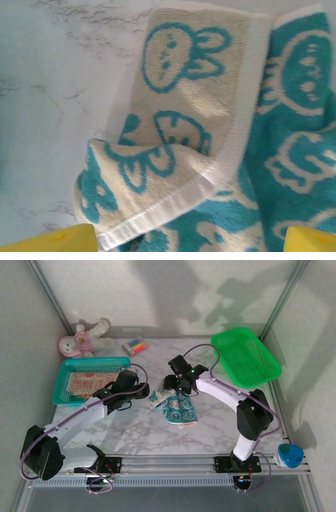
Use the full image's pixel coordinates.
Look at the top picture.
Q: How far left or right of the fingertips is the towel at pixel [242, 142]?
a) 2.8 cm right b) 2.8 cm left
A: a
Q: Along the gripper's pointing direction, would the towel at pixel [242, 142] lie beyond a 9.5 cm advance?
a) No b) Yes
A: a
